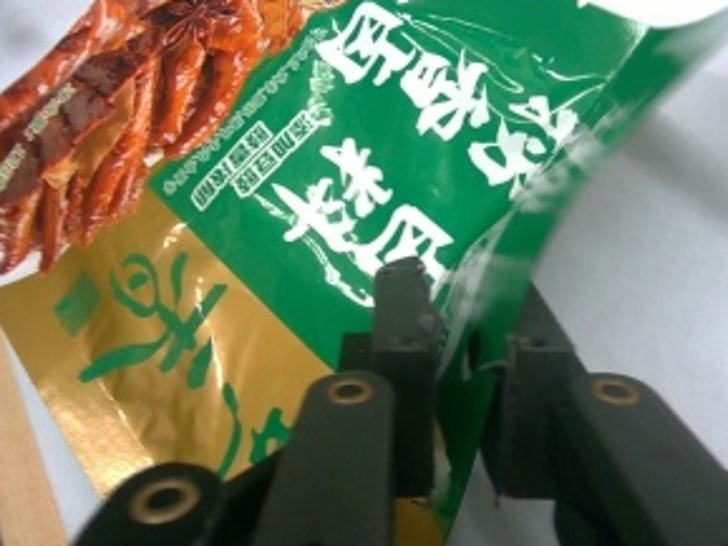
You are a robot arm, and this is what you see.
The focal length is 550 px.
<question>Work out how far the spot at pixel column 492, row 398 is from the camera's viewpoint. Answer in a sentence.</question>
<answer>The spot at pixel column 492, row 398 sits 83 mm from the camera.</answer>
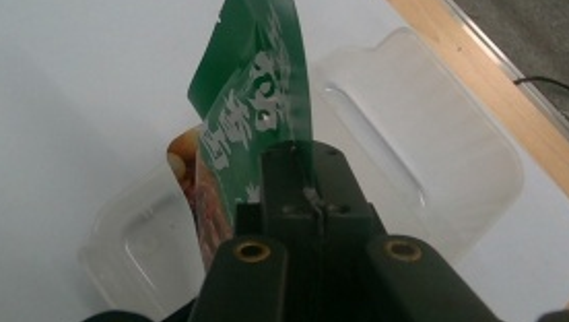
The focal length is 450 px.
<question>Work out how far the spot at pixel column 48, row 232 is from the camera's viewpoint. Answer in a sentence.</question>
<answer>The spot at pixel column 48, row 232 sits 291 mm from the camera.</answer>
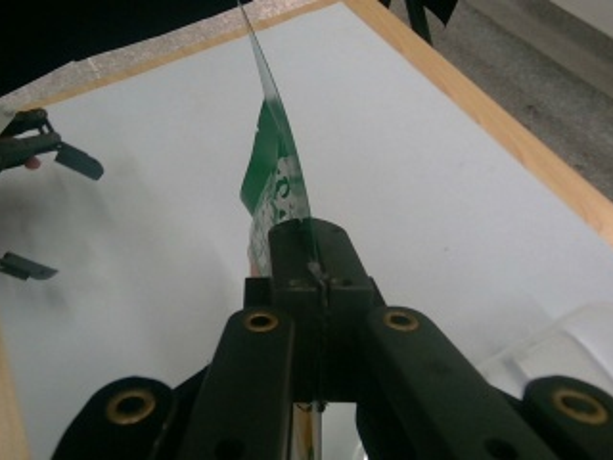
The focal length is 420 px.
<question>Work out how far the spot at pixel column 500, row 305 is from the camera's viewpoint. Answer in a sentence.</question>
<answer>The spot at pixel column 500, row 305 sits 369 mm from the camera.</answer>
